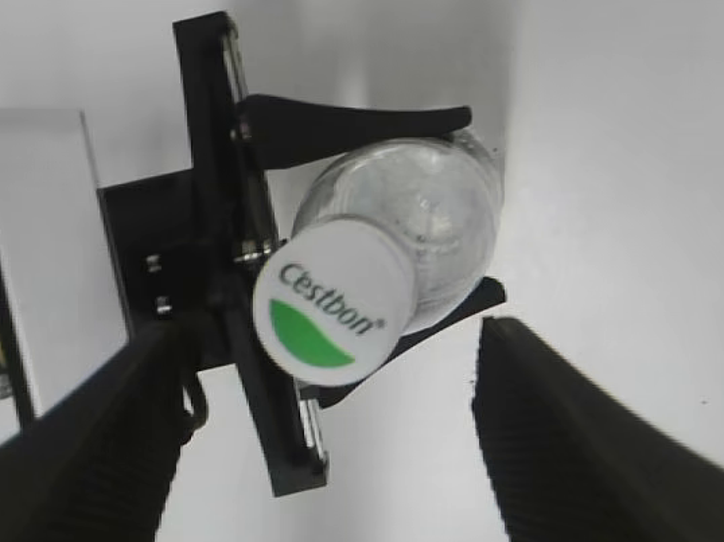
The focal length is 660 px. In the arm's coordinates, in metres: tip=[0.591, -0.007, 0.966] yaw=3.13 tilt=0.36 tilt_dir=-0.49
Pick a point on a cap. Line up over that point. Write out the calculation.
Cap: at (330, 312)
Going straight down, the gripper lands at: (349, 340)
Gap right in the picture: about -0.004 m
Gap up in the picture: about 0.005 m
Picture right, in the arm's axes = (cos(yaw), sin(yaw)) = (cos(3.13), sin(3.13)) = (-1.000, 0.012)
Picture up, in the arm's axes = (-sin(yaw), cos(yaw)) = (-0.012, -1.000)
Move = gap right * picture right + gap up * picture up = -0.004 * (-1.000, 0.012) + 0.005 * (-0.012, -1.000) = (0.004, -0.005) m
New position = tip + move = (0.591, -0.007) + (0.004, -0.005) = (0.595, -0.012) m
Distance to move = sqrt(0.004^2 + (-0.005)^2) = 0.006 m
Lined up before moving (within 0.02 m)? 0.006 < 0.02, so yes
